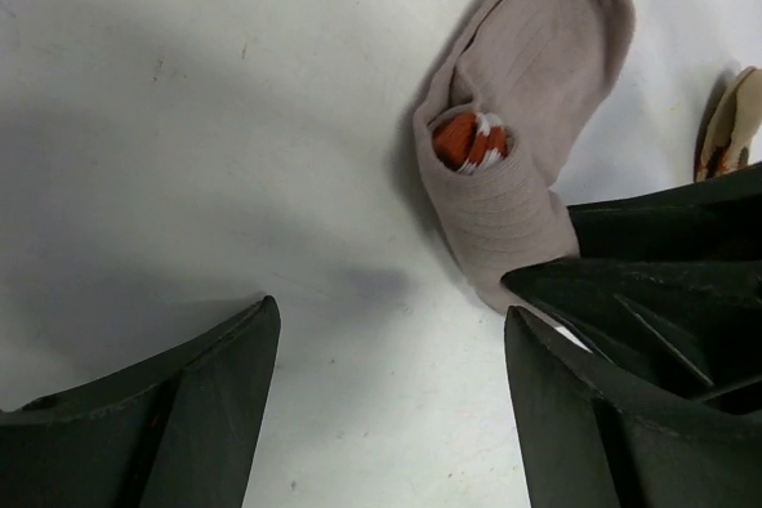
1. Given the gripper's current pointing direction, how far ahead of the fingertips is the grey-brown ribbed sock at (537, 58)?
94mm.
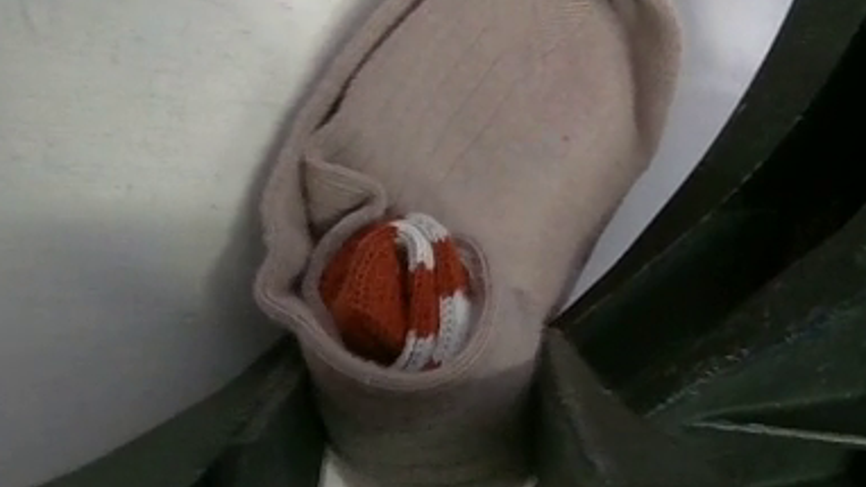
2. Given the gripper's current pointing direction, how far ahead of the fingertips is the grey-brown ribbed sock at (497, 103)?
41mm.
